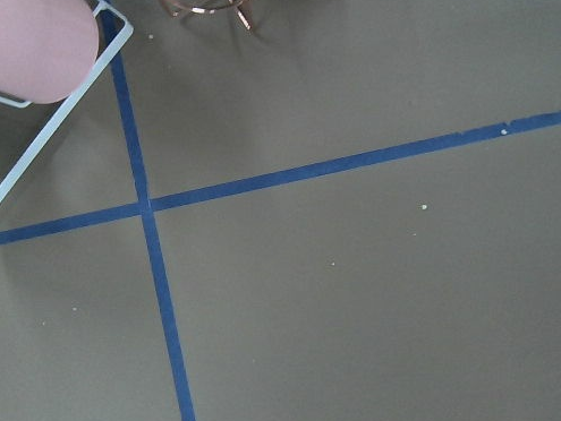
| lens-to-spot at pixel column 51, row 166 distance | 0.38 m. |
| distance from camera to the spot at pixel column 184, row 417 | 0.38 m. |
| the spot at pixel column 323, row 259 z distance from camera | 0.38 m. |
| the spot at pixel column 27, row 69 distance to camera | 0.28 m. |
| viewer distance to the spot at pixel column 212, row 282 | 0.38 m. |
